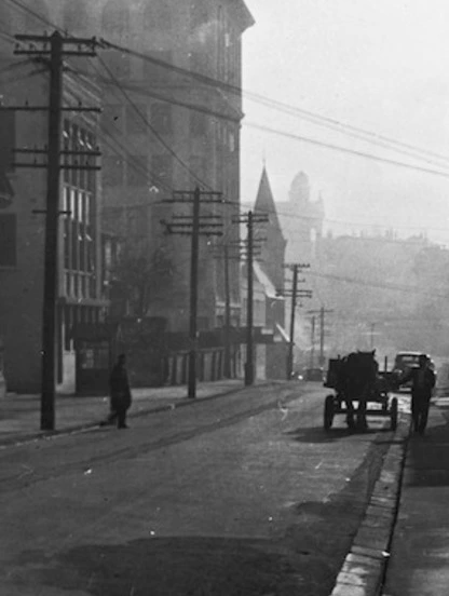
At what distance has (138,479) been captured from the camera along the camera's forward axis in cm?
1976

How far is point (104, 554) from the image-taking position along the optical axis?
12.3m

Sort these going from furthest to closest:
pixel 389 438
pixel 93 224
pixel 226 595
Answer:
pixel 93 224
pixel 389 438
pixel 226 595

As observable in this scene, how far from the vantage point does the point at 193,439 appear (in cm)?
3020

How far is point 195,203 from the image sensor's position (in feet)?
196

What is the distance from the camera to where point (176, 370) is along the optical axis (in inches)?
3005

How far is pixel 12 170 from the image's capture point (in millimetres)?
62061

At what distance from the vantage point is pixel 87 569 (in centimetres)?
1146

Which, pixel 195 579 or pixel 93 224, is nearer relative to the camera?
pixel 195 579

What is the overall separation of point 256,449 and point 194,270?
3059 centimetres

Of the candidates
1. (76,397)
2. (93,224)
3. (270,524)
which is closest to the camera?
(270,524)

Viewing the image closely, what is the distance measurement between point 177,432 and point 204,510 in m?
17.5

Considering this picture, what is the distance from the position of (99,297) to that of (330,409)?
35544mm

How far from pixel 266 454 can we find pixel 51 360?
891 centimetres

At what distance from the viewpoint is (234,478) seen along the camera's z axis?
66.7 ft

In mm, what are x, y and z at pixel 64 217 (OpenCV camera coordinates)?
(-6958, -3500, 63039)

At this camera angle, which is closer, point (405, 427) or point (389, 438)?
point (389, 438)

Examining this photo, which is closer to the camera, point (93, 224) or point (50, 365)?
point (50, 365)

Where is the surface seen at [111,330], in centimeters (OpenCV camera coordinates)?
(-431, 125, 5564)

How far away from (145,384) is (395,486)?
5185cm

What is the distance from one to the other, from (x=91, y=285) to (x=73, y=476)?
158 ft

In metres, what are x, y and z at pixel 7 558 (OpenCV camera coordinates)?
(-1.76, 2.11, 11.91)

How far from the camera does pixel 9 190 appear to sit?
49895 millimetres
